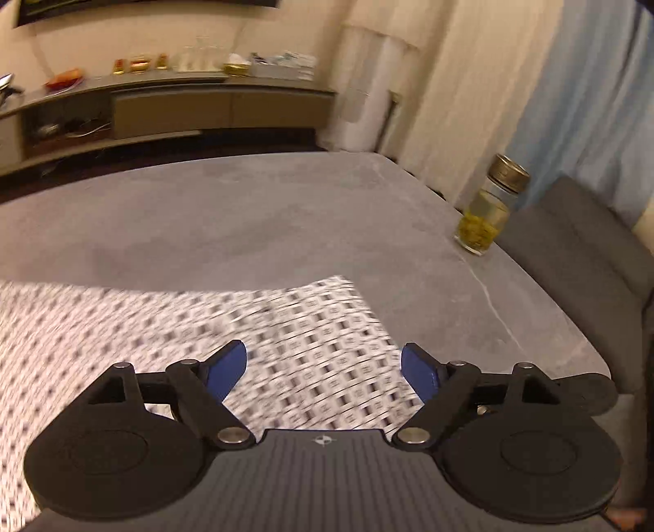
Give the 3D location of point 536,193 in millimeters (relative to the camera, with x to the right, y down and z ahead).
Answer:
(1175, -449, 1338)

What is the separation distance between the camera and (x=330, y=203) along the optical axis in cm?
44.1

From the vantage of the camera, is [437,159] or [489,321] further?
[437,159]

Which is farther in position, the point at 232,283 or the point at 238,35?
the point at 238,35

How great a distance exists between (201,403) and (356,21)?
73.18 inches

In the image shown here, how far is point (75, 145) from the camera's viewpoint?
939mm

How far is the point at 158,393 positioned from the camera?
0.09 m

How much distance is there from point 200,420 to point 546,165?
1814mm

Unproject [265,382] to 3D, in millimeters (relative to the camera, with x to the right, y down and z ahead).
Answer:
(-42, 81, 220)

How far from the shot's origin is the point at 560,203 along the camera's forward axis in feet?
3.34

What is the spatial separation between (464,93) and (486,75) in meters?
0.17

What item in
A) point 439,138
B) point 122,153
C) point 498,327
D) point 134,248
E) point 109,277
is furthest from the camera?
point 439,138

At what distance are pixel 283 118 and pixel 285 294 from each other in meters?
1.42

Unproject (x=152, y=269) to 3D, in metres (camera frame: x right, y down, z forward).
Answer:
(-0.165, -0.006, 0.269)

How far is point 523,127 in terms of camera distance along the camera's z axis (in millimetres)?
1216

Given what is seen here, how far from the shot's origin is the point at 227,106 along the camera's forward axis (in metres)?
1.23

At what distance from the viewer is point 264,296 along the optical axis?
28.3cm

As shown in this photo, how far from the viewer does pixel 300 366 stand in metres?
0.24

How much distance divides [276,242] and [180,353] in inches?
6.73

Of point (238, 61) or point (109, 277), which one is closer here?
point (109, 277)

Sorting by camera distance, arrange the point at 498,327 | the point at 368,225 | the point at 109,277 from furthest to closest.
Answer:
the point at 368,225, the point at 498,327, the point at 109,277

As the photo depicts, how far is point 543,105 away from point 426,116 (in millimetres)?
714

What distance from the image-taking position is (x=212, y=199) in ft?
1.24
